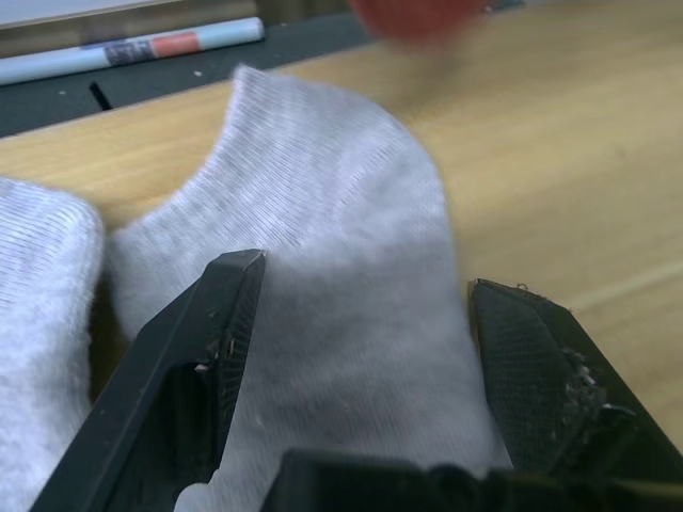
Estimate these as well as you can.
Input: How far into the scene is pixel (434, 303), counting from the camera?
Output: 10.6 cm
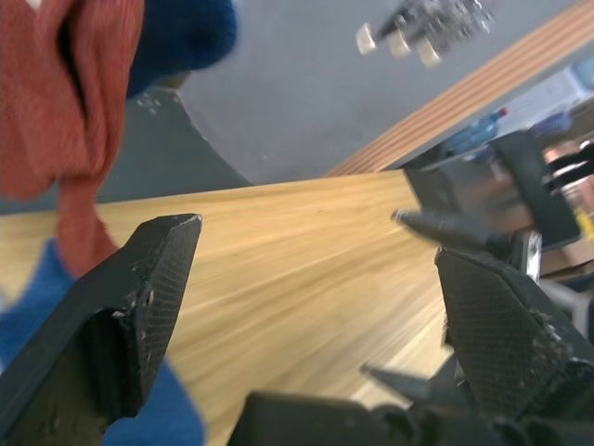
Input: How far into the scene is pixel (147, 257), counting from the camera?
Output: 7.1 cm
